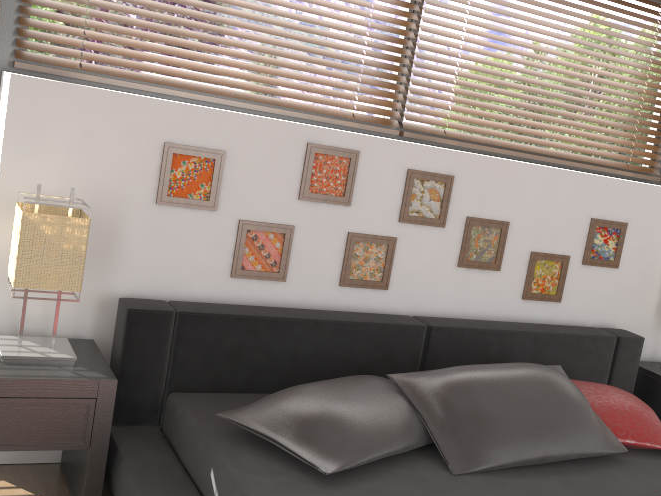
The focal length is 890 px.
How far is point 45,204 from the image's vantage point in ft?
8.14

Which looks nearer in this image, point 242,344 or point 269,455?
point 269,455

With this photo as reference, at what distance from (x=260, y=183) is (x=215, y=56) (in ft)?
1.68

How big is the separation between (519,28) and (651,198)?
0.93m

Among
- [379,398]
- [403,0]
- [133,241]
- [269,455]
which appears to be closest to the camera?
[269,455]

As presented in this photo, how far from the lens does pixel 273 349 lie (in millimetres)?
2963

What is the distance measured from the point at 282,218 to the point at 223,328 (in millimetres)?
453

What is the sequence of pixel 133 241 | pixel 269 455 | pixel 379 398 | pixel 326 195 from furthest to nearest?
pixel 326 195
pixel 133 241
pixel 379 398
pixel 269 455

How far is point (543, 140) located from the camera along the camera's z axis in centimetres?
382

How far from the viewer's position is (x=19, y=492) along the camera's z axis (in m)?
2.69

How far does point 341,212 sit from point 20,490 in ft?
4.46

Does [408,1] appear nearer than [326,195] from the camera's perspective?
No

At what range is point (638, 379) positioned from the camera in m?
3.76

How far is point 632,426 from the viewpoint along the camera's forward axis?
9.69 ft

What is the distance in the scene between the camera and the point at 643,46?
4.00 metres

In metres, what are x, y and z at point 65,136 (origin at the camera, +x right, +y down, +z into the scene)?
(-0.80, -0.34, 2.76)

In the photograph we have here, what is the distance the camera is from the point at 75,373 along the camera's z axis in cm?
251

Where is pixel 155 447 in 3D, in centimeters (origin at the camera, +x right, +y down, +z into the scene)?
(-52, 59, 269)

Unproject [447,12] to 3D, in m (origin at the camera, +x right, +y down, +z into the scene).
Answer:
(0.47, -0.95, 3.56)

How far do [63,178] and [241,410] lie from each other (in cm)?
91

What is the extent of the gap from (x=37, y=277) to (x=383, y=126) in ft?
5.04

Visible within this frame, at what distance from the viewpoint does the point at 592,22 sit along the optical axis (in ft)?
12.7

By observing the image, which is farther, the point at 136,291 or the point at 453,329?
the point at 453,329
